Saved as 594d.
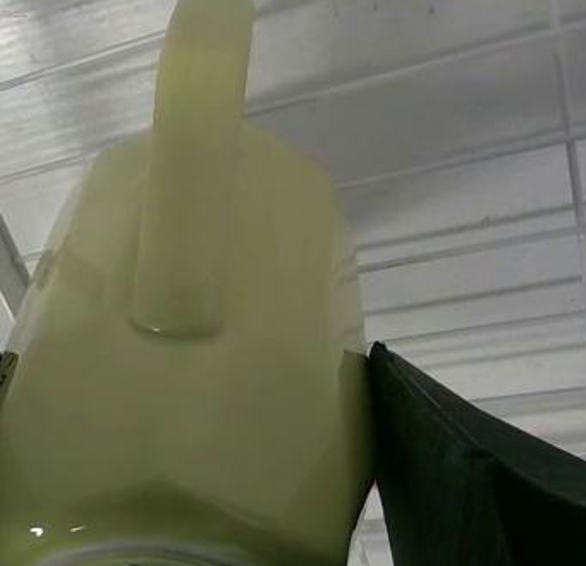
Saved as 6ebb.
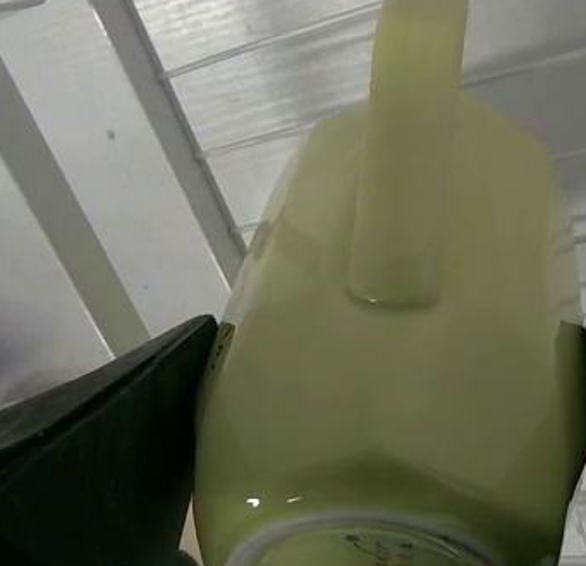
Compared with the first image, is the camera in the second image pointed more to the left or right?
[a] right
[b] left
[b]
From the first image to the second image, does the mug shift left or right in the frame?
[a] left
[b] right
[b]
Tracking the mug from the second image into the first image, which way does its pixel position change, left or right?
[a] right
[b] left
[b]
